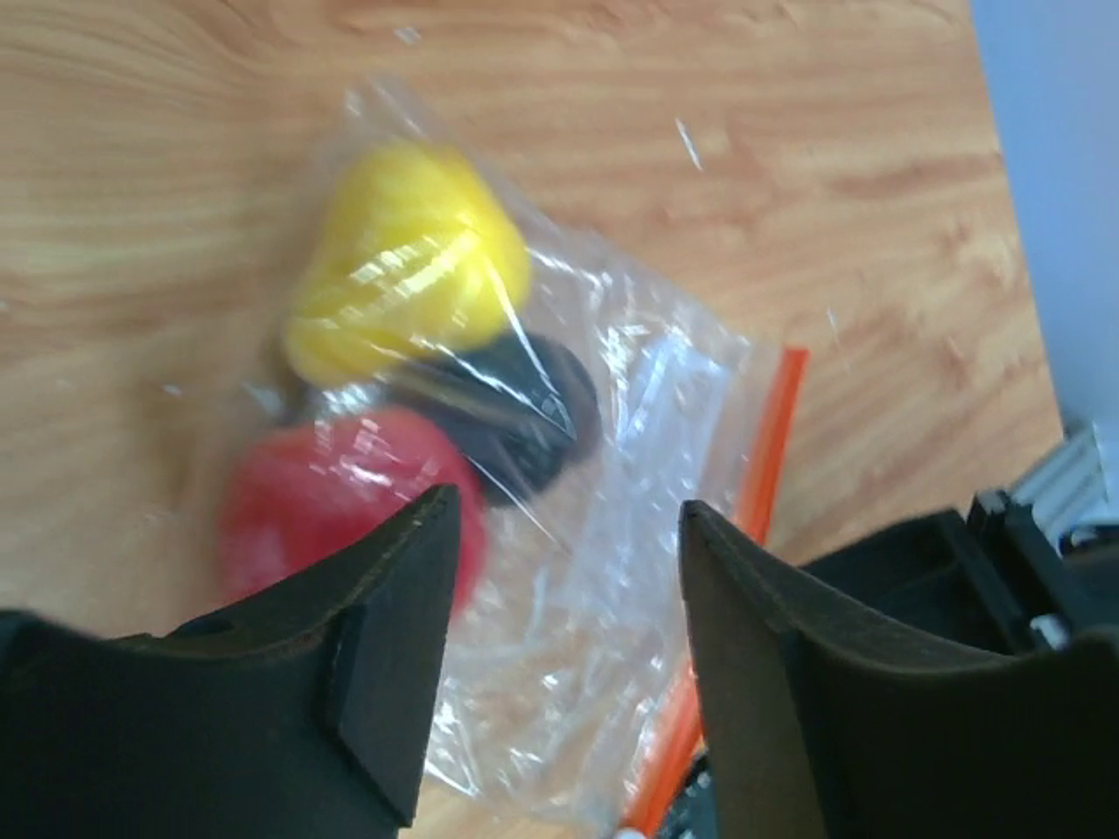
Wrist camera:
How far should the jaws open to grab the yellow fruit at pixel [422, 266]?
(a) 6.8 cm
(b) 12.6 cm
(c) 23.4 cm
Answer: (a)
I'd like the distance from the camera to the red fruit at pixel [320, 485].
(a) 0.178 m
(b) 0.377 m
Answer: (a)
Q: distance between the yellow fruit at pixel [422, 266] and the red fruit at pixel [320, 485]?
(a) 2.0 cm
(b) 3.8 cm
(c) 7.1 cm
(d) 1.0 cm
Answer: (c)
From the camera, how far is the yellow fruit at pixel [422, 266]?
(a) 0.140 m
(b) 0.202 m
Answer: (b)
